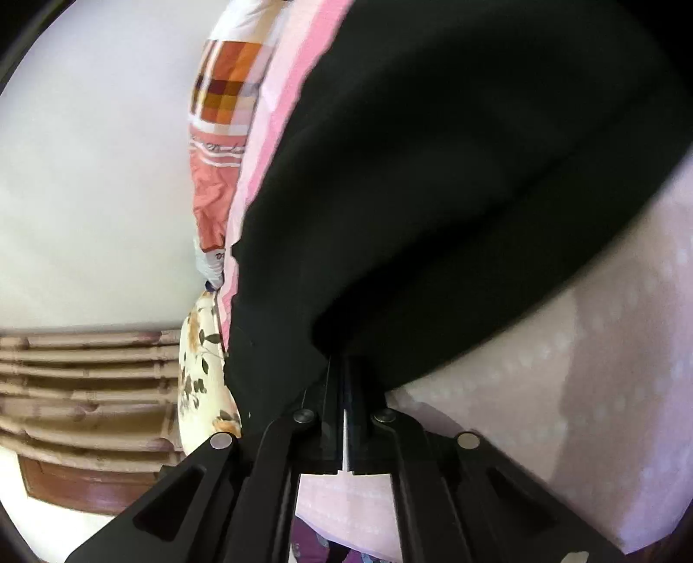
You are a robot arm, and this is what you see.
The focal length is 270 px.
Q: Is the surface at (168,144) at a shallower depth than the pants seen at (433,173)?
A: No.
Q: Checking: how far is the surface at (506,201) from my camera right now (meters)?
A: About 0.064 meters.
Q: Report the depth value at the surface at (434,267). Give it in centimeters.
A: About 8.8 centimeters.
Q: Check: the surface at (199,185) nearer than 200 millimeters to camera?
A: No.
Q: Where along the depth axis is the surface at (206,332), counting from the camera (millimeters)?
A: About 755 millimeters.
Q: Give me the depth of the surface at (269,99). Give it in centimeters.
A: About 28.5 centimeters.
